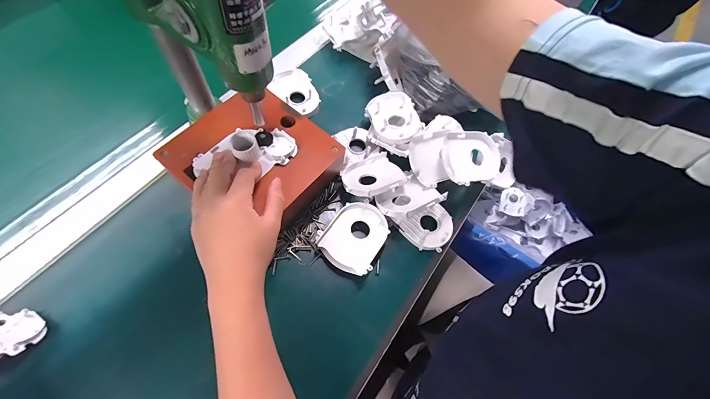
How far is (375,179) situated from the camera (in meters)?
0.39

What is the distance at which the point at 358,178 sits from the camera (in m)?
0.40

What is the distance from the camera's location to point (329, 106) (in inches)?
18.59

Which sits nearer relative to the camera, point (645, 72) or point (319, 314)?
point (645, 72)

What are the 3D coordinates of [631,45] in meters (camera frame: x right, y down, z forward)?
(0.153, -0.085, 0.167)

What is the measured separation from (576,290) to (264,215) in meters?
0.24

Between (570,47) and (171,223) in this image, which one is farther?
(171,223)

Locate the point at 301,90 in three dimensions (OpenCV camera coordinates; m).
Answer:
(-0.082, -0.167, 0.461)

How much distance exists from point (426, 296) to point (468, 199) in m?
0.20

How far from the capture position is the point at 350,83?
1.587 ft

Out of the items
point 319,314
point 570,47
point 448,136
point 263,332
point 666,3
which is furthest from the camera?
point 666,3

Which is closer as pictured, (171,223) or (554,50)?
(554,50)

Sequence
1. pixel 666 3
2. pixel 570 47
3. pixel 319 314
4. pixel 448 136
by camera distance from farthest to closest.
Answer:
pixel 666 3 > pixel 448 136 > pixel 319 314 > pixel 570 47

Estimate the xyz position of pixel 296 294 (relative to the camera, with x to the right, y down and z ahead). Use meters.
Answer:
(-0.068, 0.111, 0.352)

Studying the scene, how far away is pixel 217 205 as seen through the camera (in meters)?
0.26

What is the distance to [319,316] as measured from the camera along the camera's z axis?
35.0 centimetres

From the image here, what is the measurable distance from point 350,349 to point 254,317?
0.13 metres

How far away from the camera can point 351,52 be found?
19.98 inches

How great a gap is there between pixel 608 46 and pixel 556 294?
0.15m

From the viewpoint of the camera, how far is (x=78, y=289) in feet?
1.05

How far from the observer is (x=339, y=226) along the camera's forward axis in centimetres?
36.9

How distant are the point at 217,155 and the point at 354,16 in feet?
1.12

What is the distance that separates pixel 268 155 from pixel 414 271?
0.22 m
